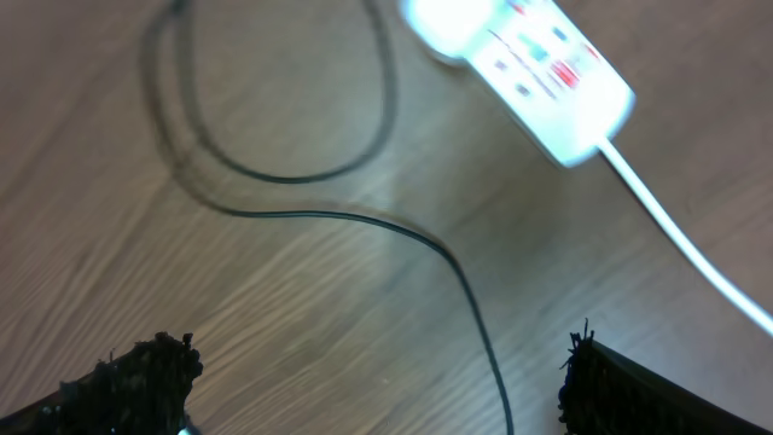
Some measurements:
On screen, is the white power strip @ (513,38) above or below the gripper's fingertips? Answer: above
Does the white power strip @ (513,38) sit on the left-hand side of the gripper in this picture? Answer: no
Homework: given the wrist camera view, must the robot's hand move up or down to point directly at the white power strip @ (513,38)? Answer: up
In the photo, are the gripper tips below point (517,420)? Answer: no
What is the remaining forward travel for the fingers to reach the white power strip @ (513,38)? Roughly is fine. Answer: 21 centimetres
